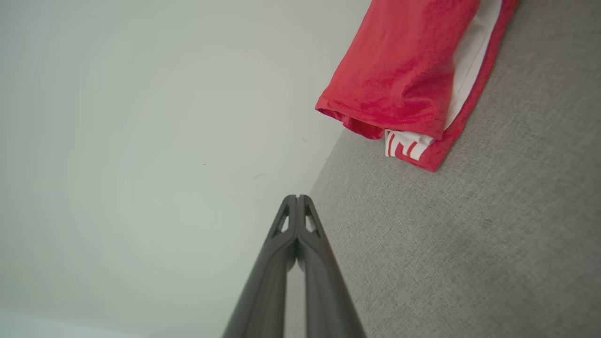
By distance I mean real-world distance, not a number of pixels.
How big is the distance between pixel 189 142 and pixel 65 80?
0.783ft

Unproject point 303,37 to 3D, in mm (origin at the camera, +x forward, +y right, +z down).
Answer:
(423, 7, -241)

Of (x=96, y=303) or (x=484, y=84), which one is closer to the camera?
(x=484, y=84)

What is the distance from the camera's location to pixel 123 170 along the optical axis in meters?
0.443

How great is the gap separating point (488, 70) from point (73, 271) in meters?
0.806

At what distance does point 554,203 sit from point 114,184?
600 millimetres

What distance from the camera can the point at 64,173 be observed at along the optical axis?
1.448 ft

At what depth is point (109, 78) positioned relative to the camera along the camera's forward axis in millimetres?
398

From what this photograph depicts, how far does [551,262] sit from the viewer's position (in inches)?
4.15

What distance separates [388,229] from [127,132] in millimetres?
466

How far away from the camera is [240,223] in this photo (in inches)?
20.40

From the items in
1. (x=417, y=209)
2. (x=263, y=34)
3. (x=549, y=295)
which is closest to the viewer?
(x=549, y=295)

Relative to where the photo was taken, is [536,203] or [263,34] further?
[263,34]

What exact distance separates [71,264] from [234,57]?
0.593 m

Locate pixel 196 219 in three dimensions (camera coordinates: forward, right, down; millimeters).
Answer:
(499, -222, 109)

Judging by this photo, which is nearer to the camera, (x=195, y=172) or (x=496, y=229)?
(x=496, y=229)

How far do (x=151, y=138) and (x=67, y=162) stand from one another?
0.180m

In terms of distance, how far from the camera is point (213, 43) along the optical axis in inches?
15.95

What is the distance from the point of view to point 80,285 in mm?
536

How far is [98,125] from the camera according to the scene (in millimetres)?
415

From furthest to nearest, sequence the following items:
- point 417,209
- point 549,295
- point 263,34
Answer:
1. point 263,34
2. point 417,209
3. point 549,295

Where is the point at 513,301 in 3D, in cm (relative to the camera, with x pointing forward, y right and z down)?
(11.4, 11.0, 6.8)

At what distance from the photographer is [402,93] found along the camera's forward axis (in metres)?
0.159
